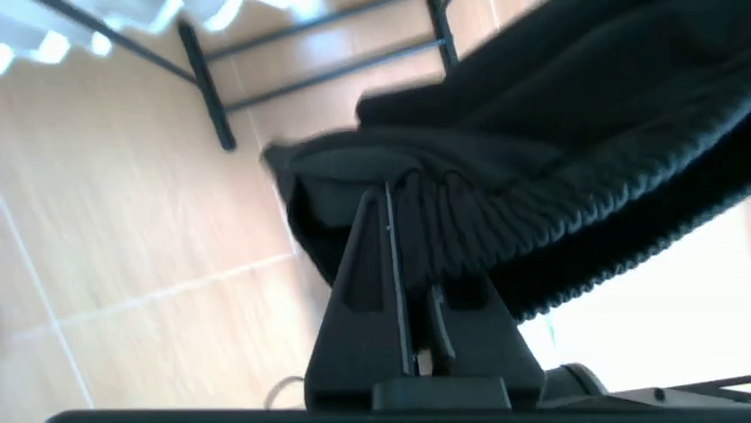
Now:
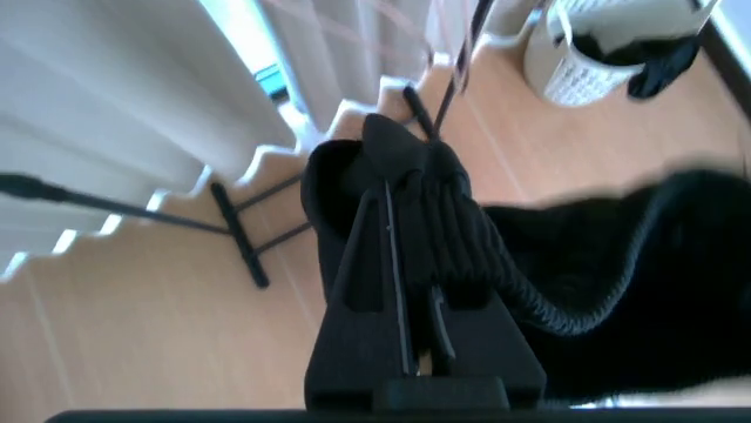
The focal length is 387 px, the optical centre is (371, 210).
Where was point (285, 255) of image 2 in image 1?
[257, 119]
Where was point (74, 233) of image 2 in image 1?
[11, 50]
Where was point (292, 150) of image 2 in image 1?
[278, 5]
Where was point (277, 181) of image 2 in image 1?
[257, 34]
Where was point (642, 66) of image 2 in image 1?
out of view
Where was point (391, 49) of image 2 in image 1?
out of view
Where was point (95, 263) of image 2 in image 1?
[37, 92]
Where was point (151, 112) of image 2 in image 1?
out of view
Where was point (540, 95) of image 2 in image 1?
out of view
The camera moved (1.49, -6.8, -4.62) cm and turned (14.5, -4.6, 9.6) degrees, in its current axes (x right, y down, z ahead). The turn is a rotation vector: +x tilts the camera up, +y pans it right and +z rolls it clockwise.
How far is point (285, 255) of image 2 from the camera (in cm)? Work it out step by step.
Match in image 1: (257, 119)
Lens distortion: small
Corrected for the turn = (257, 119) rotated by (-14.5, 4.6, -9.6) degrees = (287, 236)
Parallax in y = 236 - 255 = -19 px
Pixels from centre = 236 - 210 = 26 px
Depth = (focal length * move down - pixels from centre * move ahead) / parallax = (387 * (-6.8) - 26 * (-4.62)) / (-19) = (-2631.6 - (-120.12)) / (-19) = -2511.48 / (-19) = 132.2 cm
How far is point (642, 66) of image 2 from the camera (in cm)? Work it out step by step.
Match in image 1: out of view, so can't triangulate
Estimated depth ~ 102.5 cm
